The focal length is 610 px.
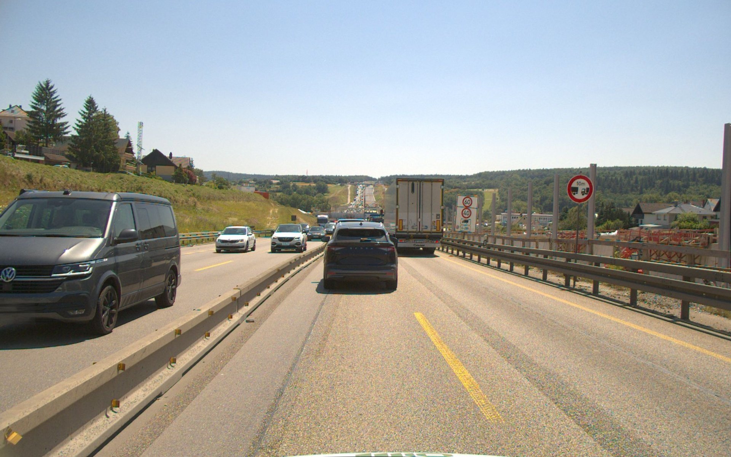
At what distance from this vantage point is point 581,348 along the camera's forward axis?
8.02 meters

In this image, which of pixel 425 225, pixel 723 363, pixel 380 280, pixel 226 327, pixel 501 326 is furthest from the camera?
pixel 425 225

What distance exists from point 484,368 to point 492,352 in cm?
101

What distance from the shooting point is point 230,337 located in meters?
8.43

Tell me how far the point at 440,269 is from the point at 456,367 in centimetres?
1555

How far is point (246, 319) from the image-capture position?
9.83m

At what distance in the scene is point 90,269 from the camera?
863 cm

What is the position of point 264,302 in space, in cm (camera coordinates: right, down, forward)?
(-212, 146, 1211)

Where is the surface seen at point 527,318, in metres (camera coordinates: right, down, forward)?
(2.68, 1.53, 10.60)

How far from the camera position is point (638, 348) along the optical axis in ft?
26.3

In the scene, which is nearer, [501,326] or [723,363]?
[723,363]

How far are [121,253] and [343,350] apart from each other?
12.5 ft

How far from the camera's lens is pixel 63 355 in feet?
23.6

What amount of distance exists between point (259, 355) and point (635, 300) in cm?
880

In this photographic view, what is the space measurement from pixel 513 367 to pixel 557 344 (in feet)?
5.69

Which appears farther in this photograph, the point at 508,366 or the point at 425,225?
the point at 425,225

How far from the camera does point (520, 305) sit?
12.3m

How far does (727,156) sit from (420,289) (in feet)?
31.4

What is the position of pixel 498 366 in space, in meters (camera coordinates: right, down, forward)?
(1.42, 1.50, 6.85)

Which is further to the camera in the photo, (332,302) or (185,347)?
(332,302)

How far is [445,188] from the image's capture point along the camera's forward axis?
3307 centimetres

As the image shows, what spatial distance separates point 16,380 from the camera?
19.8 ft

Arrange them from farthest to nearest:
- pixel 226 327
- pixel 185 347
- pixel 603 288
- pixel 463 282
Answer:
pixel 463 282, pixel 603 288, pixel 226 327, pixel 185 347
